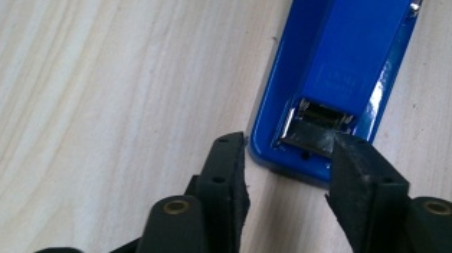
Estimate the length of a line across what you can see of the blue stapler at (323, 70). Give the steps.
Actual size ~ 5.0 cm
Endpoints: (276, 55), (389, 92)
Size in pixels = sqrt((389 - 276)**2 + (92 - 55)**2) = 119 px
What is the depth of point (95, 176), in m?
0.133
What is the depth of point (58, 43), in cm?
14.4
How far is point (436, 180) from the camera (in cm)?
13.7
